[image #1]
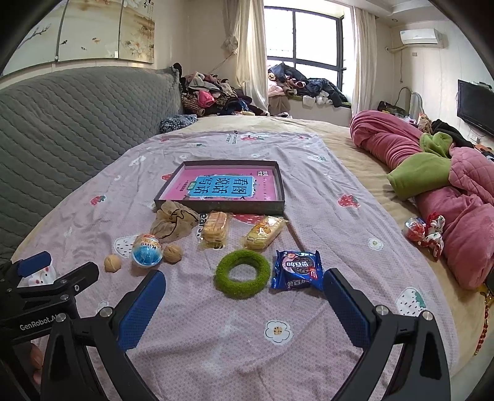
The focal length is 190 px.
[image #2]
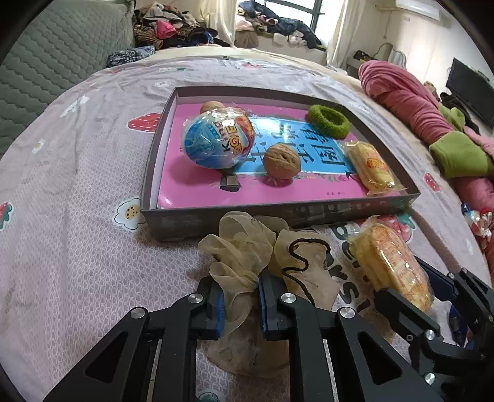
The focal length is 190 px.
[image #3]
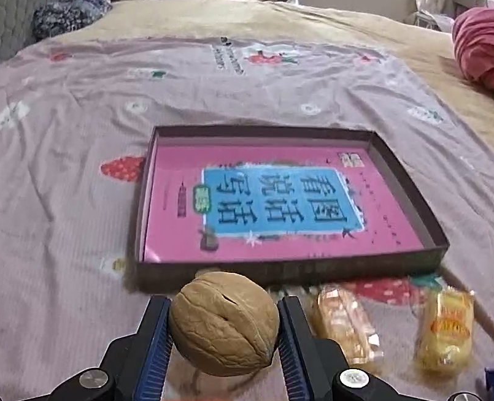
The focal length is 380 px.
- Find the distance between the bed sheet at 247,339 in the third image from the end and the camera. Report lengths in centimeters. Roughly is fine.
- 19 centimetres.
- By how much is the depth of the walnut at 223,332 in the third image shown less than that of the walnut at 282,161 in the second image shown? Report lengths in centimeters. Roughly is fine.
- 6 centimetres.
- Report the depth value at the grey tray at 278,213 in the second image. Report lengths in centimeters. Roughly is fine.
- 13 centimetres.
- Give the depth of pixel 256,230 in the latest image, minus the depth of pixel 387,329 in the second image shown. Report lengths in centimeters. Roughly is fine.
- 29 centimetres.
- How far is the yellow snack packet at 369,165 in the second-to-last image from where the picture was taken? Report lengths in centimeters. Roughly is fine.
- 18 centimetres.
